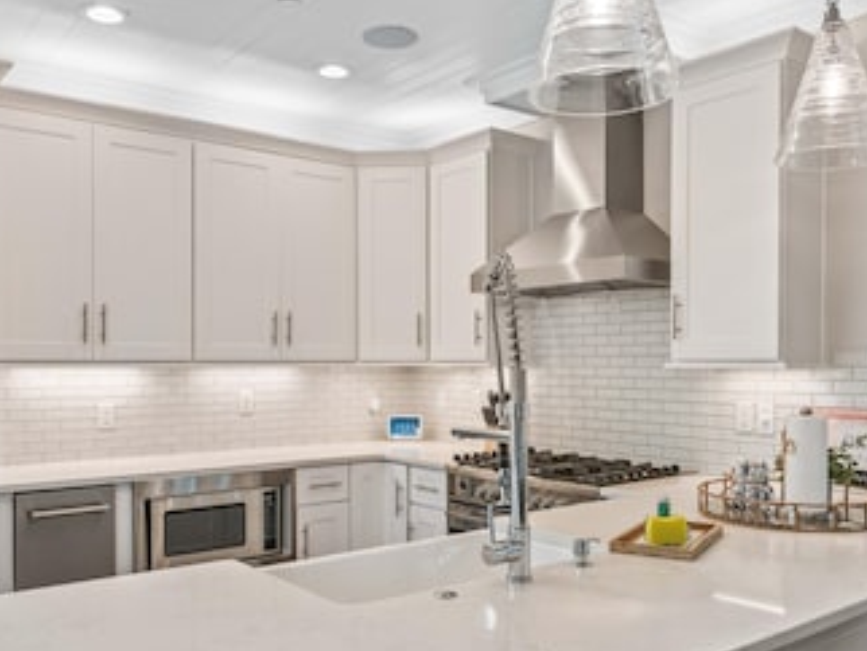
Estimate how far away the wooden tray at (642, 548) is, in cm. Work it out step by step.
Endpoints: (608, 541), (718, 540)
Real span ≈ 26.8 cm
Span in pixels = √((718 - 608)² + (541 - 540)²) = 110 px
Focal length ≈ 850 px
Distance = focal length × real span / span in pixels = 850 × 26.8 / 110 = 207.1 cm
